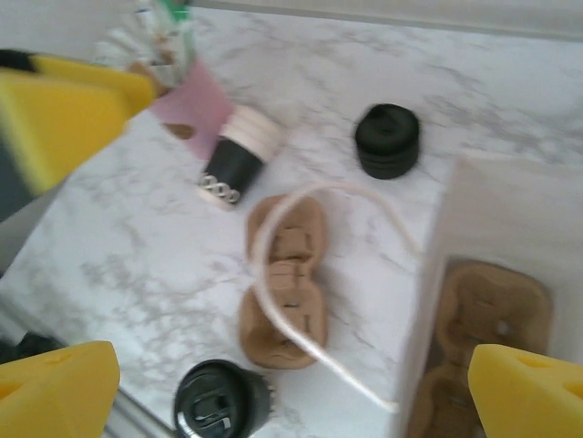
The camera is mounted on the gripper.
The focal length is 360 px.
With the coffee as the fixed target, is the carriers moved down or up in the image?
down
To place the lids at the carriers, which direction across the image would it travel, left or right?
left
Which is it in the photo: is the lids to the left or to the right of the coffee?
right
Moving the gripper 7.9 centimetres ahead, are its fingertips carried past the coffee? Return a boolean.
False
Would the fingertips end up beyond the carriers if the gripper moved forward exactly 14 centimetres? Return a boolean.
False
